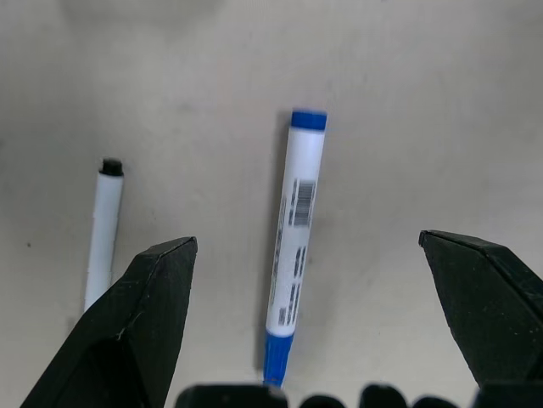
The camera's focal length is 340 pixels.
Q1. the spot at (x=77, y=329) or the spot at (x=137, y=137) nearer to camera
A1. the spot at (x=77, y=329)

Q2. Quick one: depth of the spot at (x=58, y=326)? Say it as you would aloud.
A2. sixteen centimetres

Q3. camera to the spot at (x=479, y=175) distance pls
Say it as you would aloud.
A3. fifteen centimetres

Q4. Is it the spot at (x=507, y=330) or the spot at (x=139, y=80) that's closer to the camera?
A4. the spot at (x=507, y=330)

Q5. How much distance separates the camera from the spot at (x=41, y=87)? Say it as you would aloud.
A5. thirteen centimetres

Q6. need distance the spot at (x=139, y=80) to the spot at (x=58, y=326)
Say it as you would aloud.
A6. twelve centimetres

